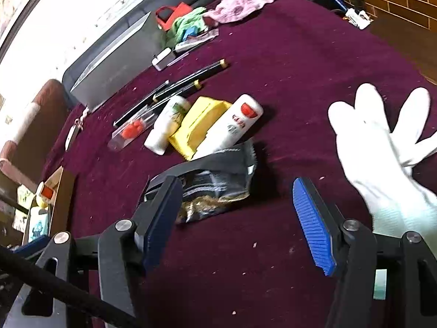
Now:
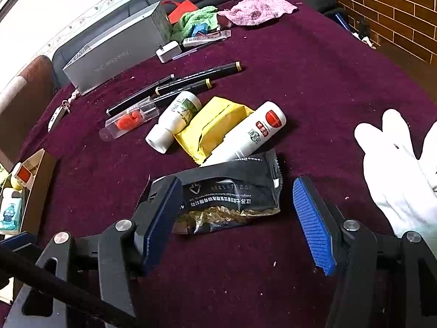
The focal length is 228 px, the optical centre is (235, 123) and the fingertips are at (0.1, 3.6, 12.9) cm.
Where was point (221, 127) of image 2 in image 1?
[204, 124]
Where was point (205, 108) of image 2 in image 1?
[192, 109]
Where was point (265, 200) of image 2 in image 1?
[239, 186]
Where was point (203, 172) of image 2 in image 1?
[185, 167]
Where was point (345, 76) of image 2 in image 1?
[326, 58]
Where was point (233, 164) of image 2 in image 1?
[212, 156]
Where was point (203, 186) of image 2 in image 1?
[187, 179]
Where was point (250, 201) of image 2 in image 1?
[225, 188]
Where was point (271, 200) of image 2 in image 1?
[245, 185]
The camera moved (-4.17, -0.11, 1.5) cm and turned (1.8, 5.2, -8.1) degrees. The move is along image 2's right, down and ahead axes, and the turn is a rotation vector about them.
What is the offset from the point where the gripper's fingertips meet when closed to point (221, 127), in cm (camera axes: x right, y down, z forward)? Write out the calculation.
Same point in image 1: (204, 124)
Lens distortion: small
Without the rotation = (204, 124) rotated by (-1.8, -5.2, 8.1) degrees = (182, 125)
Parallax in x = 182 - 221 = -39 px
Pixels from centre = 182 - 235 = -53 px
Depth = (focal length × move right - pixels from centre × move ahead) / parallax = (228 × (-4.17) - (-53) × 1.5) / (-39) = (-950.76 - (-79.5)) / (-39) = -871.26 / (-39) = 22.3 cm
Right of the camera = (x - centre x) × depth / focal length = (221 - 235) × 22.3 / 228 = -1.4 cm
Down from the camera = (y - centre y) × depth / focal length = (127 - 123) × 22.3 / 228 = 0.4 cm
From the fingertips = (right, down, depth) - fingertips = (-1.4, 0.4, 22.3) - (0.1, 3.6, 12.9) = (-1.5, -3.2, 9.4) cm
If I closed now, would that point be between the fingertips? no
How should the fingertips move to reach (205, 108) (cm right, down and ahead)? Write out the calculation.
Same point in image 1: (192, 109)
Lens distortion: small
Without the rotation = (192, 109) rotated by (-1.8, -5.2, 8.1) degrees = (172, 108)
Parallax in x = 172 - 205 = -33 px
Pixels from centre = 172 - 235 = -63 px
Depth = (focal length × move right - pixels from centre × move ahead) / parallax = (228 × (-4.17) - (-63) × 1.5) / (-33) = (-950.76 - (-94.5)) / (-33) = -856.26 / (-33) = 25.9 cm
Right of the camera = (x - centre x) × depth / focal length = (205 - 235) × 25.9 / 228 = -3.4 cm
Down from the camera = (y - centre y) × depth / focal length = (108 - 123) × 25.9 / 228 = -1.7 cm
From the fingertips = (right, down, depth) - fingertips = (-3.4, -1.7, 25.9) - (0.1, 3.6, 12.9) = (-3.5, -5.3, 13.0) cm
If I closed now, would that point be between the fingertips? no
